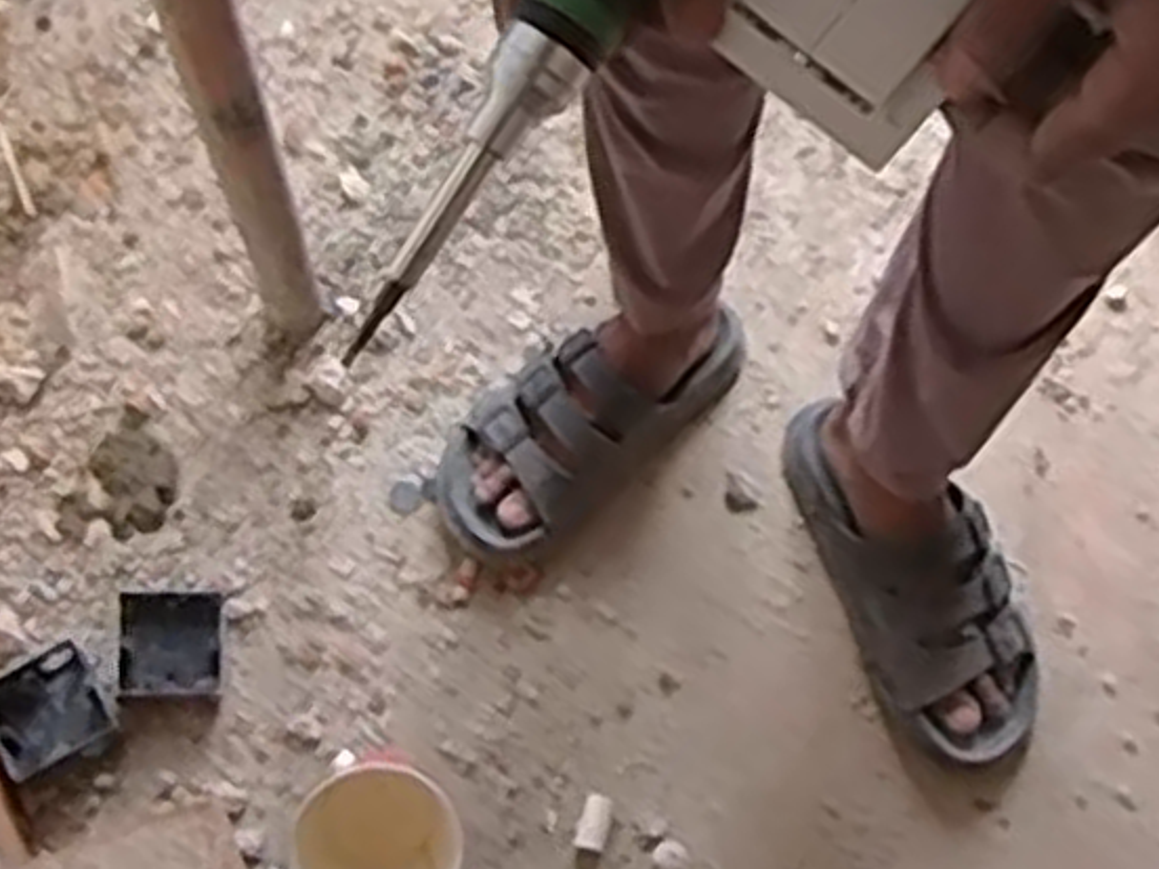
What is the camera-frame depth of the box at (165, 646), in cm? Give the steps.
Edges: (171, 591), (171, 701)
True size across the line of sight ≈ 7.7 cm
Size in the image = 701 - 591 = 110 px
Focal length ≈ 1440 px
Distance = focal length * true size / size in the image = 1440 * 7.7 / 110 = 100.8 cm
